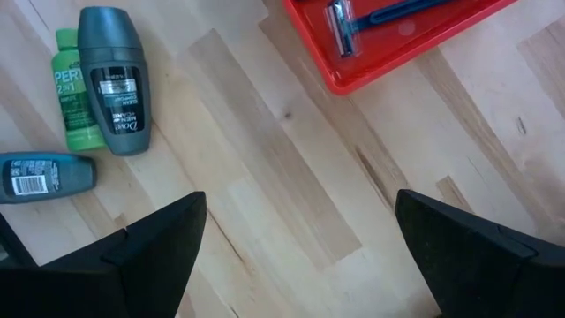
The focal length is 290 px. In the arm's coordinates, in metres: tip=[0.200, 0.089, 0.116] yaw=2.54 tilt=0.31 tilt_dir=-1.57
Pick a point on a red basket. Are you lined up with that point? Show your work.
Red basket: at (388, 49)
Where the gripper would land: (323, 166)
Offset right in the picture: about 0.047 m
Offset up in the picture: about 0.089 m
Picture right, in the arm's axes = (cos(yaw), sin(yaw)) = (cos(2.54), sin(2.54)) = (-0.824, 0.566)
Picture up, in the arm's axes = (-sin(yaw), cos(yaw)) = (-0.566, -0.824)
Move = offset right * picture right + offset up * picture up = 0.047 * (-0.824, 0.566) + 0.089 * (-0.566, -0.824) = (-0.089, -0.047) m
Goal = tip + move = (0.200, 0.089) + (-0.089, -0.047) = (0.111, 0.042) m
Distance to move = sqrt((-0.089)^2 + (-0.047)^2) = 0.101 m
Lined up (within 0.02 m)? 0.101 >= 0.02, so no
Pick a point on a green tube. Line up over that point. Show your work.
Green tube: at (69, 88)
Where the gripper would land: (323, 166)
Offset right in the picture: about -0.199 m
Offset up in the picture: about 0.061 m
Picture right, in the arm's axes = (cos(yaw), sin(yaw)) = (cos(2.54), sin(2.54)) = (-0.824, 0.566)
Picture up, in the arm's axes = (-sin(yaw), cos(yaw)) = (-0.566, -0.824)
Move = offset right * picture right + offset up * picture up = -0.199 * (-0.824, 0.566) + 0.061 * (-0.566, -0.824) = (0.129, -0.163) m
Goal = tip + move = (0.200, 0.089) + (0.129, -0.163) = (0.329, -0.074) m
Distance to move = sqrt(0.129^2 + (-0.163)^2) = 0.208 m
Lined up to begin with (within 0.02 m)? 0.208 >= 0.02, so no
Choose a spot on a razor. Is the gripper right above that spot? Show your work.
Razor: at (342, 26)
Where the gripper would land: (323, 166)
Offset right in the picture: about 0.012 m
Offset up in the picture: about 0.103 m
Picture right, in the arm's axes = (cos(yaw), sin(yaw)) = (cos(2.54), sin(2.54)) = (-0.824, 0.566)
Picture up, in the arm's axes = (-sin(yaw), cos(yaw)) = (-0.566, -0.824)
Move = offset right * picture right + offset up * picture up = 0.012 * (-0.824, 0.566) + 0.103 * (-0.566, -0.824) = (-0.068, -0.078) m
Goal = tip + move = (0.200, 0.089) + (-0.068, -0.078) = (0.132, 0.011) m
Distance to move = sqrt((-0.068)^2 + (-0.078)^2) = 0.103 m
Lined up (within 0.02 m)? 0.103 >= 0.02, so no
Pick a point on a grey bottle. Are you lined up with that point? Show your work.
Grey bottle: at (115, 79)
Where the gripper would land: (323, 166)
Offset right in the picture: about -0.151 m
Offset up in the picture: about 0.065 m
Picture right, in the arm's axes = (cos(yaw), sin(yaw)) = (cos(2.54), sin(2.54)) = (-0.824, 0.566)
Picture up, in the arm's axes = (-sin(yaw), cos(yaw)) = (-0.566, -0.824)
Move = offset right * picture right + offset up * picture up = -0.151 * (-0.824, 0.566) + 0.065 * (-0.566, -0.824) = (0.088, -0.139) m
Goal = tip + move = (0.200, 0.089) + (0.088, -0.139) = (0.288, -0.050) m
Distance to move = sqrt(0.088^2 + (-0.139)^2) = 0.165 m
Lined up (within 0.02 m)? 0.165 >= 0.02, so no
